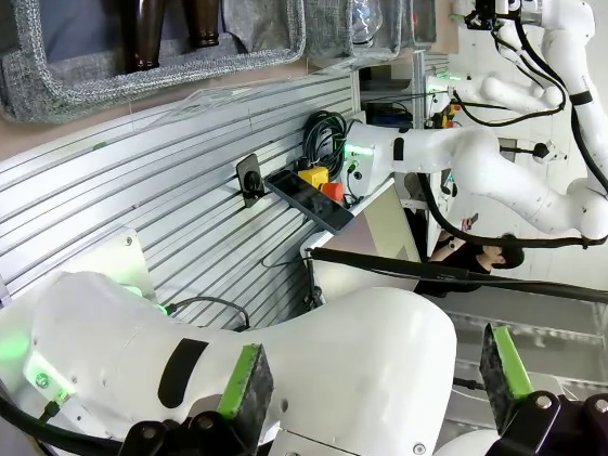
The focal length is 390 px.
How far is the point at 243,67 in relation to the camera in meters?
0.28

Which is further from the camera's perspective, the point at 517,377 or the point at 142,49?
the point at 142,49

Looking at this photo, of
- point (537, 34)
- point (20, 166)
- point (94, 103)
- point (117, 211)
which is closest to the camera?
point (94, 103)

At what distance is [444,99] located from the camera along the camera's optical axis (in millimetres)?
1900

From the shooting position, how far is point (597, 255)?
295.7cm

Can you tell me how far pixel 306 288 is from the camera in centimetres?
91.2

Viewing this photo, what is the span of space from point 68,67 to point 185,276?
1.280ft

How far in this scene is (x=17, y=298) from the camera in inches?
12.93

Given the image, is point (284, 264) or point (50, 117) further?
point (284, 264)

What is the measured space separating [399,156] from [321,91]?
24.5 cm

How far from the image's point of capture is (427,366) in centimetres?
23.1

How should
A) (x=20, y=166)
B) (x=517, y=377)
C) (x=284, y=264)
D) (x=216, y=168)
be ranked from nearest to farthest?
1. (x=517, y=377)
2. (x=20, y=166)
3. (x=216, y=168)
4. (x=284, y=264)

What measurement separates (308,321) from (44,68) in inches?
8.73

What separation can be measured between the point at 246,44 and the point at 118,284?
302mm

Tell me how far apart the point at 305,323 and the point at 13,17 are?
27.1 cm

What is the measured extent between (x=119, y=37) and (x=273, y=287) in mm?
604

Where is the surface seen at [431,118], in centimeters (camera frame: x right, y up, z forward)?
(68.8, 59.4, 199.1)

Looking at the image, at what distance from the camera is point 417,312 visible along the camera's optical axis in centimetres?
24.4

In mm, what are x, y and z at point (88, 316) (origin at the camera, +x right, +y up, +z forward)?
(-210, -85, 335)

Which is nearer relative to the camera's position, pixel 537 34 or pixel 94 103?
pixel 94 103

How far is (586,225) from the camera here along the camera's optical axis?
0.68 metres

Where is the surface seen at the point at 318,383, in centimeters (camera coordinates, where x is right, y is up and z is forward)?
(0.9, -9.8, 23.3)

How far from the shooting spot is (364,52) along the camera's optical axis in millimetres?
540
